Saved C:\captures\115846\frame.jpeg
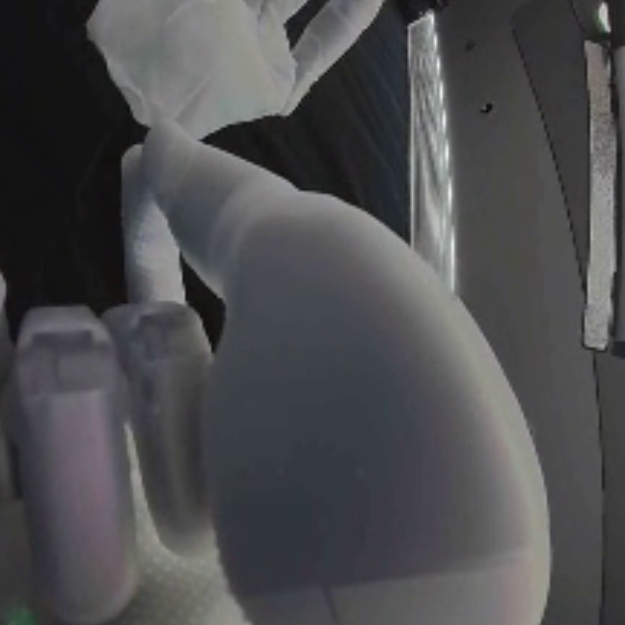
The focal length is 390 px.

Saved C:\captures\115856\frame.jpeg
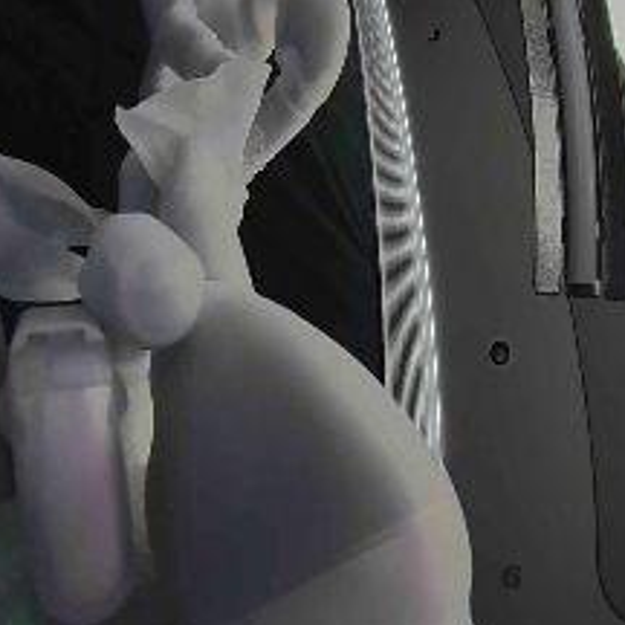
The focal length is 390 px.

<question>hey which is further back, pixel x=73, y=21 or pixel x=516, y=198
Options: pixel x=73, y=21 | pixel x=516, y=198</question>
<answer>pixel x=516, y=198</answer>
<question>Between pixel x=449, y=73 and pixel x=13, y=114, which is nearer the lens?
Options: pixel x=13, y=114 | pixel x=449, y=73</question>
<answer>pixel x=13, y=114</answer>
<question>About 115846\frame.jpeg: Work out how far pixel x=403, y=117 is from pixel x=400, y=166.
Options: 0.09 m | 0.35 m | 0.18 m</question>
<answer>0.35 m</answer>
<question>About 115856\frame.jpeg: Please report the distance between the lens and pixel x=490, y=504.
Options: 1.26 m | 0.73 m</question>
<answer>1.26 m</answer>
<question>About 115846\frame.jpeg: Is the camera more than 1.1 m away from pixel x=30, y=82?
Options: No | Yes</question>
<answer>No</answer>
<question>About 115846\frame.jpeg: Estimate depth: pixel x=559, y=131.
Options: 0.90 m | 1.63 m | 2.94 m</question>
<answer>1.63 m</answer>
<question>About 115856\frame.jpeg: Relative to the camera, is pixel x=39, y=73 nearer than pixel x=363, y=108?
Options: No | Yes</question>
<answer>Yes</answer>
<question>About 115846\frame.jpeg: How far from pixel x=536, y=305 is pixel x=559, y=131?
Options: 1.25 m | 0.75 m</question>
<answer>0.75 m</answer>
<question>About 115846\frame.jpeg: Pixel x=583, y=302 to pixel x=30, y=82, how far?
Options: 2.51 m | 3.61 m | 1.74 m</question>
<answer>1.74 m</answer>
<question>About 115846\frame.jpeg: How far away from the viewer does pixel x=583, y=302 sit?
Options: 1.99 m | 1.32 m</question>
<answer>1.32 m</answer>
